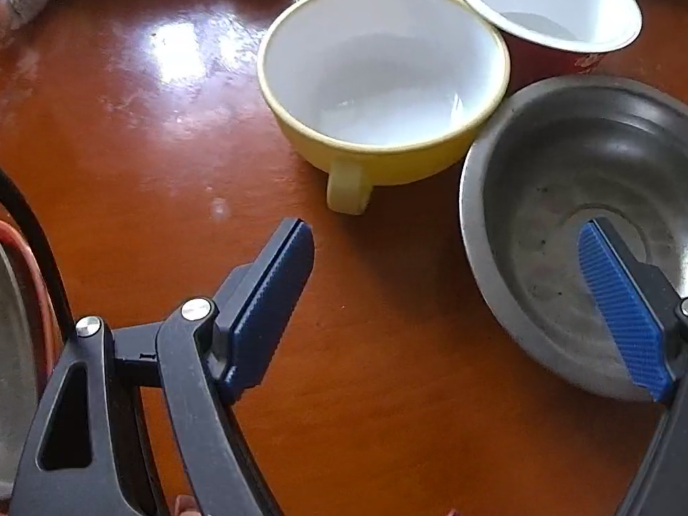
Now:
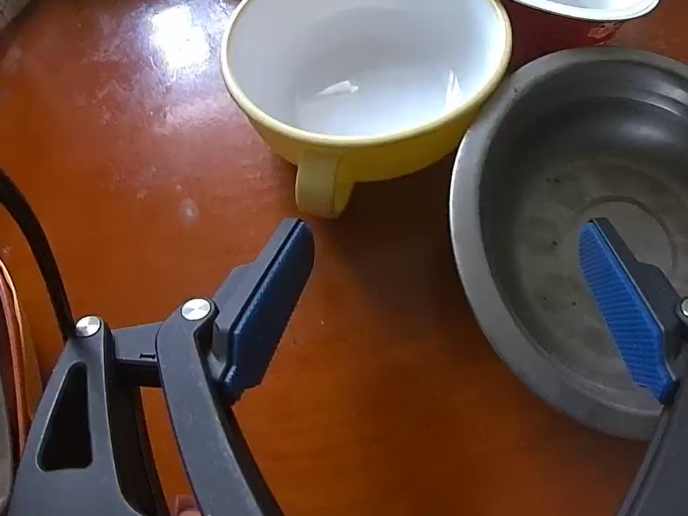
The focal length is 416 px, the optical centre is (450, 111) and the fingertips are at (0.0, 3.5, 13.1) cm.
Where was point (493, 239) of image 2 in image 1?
[494, 237]
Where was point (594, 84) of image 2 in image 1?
[580, 106]
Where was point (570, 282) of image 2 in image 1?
[557, 275]
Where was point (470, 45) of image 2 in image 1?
[474, 71]
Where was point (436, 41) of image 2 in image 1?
[443, 66]
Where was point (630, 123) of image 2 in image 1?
[611, 141]
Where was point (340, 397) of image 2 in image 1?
[358, 373]
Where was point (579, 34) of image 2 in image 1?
[568, 64]
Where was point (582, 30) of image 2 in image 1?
[570, 60]
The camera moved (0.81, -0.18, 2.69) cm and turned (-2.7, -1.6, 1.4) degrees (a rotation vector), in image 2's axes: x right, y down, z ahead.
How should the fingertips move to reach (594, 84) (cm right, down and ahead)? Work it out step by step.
Same point in image 1: (580, 106)
Lens distortion: small
Corrected for the turn = (580, 106) rotated by (2.7, 1.6, -1.4) degrees = (593, 83)
Disparity in x = 593 − 594 = -1 px, too small to triangulate
Depth by eye ≈ 16.0 cm
Right of the camera ≈ 5.8 cm
Down from the camera ≈ -1.1 cm
Offset = (right, down, depth) − fingertips = (5.8, -1.1, 16.0) − (0.0, 3.5, 13.1) = (5.8, -4.6, 2.9) cm
Is that point where the fingertips would close? no
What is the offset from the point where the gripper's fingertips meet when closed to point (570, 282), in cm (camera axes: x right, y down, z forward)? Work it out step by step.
Same point in image 1: (557, 275)
Lens distortion: noticeable, but triangulation still works here
Corrected for the turn = (557, 275) rotated by (2.7, 1.6, -1.4) degrees = (571, 251)
Disparity in y = 251 − 282 = -31 px
Pixels from centre = 251 − 111 = 140 px
Depth = (focal length × move down − pixels from centre × move ahead) / disparity = (416 × (-0.18) − 140 × 2.69) / (-31) = (-74.88 − 376.6) / (-31) = -451.48 / (-31) = 14.6 cm
Right of the camera ≈ 4.6 cm
Down from the camera ≈ 6.6 cm
Offset = (right, down, depth) − fingertips = (4.6, 6.6, 14.6) − (0.0, 3.5, 13.1) = (4.6, 3.1, 1.5) cm
Is that point where the fingertips would close? no
